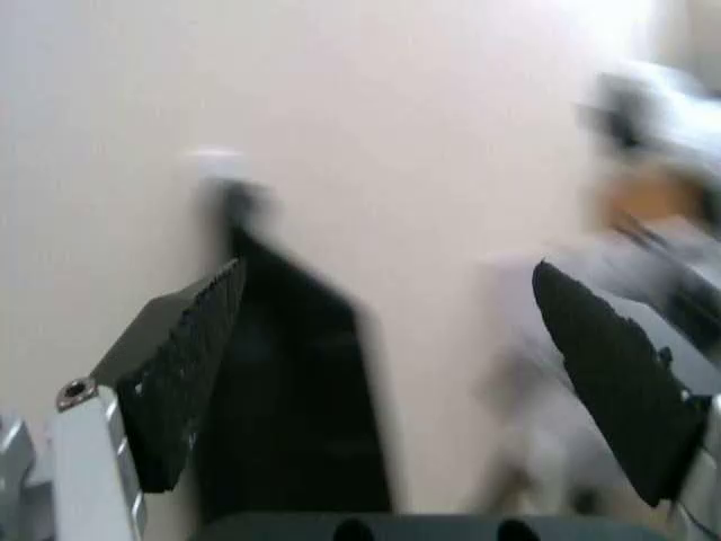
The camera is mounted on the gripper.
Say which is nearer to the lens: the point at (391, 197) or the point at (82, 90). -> The point at (82, 90)
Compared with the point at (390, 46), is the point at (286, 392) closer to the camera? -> Yes
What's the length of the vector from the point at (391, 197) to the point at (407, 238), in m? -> 0.055 metres
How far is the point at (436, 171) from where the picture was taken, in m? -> 0.631 metres
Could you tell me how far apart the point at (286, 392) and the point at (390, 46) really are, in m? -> 0.429 metres
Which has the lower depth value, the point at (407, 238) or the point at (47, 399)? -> The point at (47, 399)
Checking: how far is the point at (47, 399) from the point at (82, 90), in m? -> 0.215 metres
